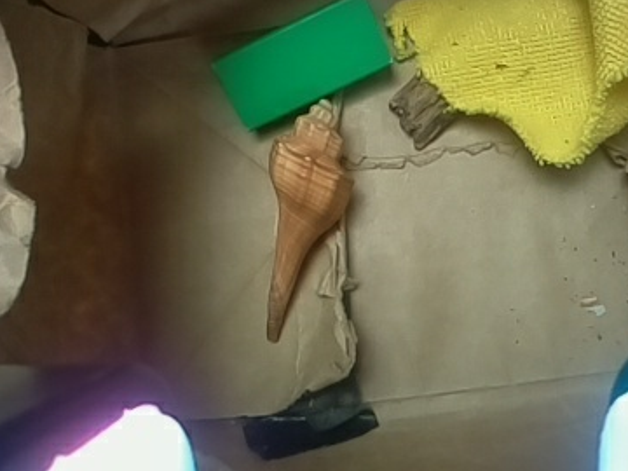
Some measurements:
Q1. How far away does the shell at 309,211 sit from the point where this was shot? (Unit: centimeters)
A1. I'd say 19.6 centimeters.

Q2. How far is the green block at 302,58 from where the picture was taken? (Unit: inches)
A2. 8.1 inches.

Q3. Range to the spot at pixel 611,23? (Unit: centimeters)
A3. 16.8 centimeters or so.

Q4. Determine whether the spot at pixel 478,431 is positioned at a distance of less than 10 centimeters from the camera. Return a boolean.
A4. false

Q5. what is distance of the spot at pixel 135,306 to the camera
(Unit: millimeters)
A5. Roughly 236 millimeters.

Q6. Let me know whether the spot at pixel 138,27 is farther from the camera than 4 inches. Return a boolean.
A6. true

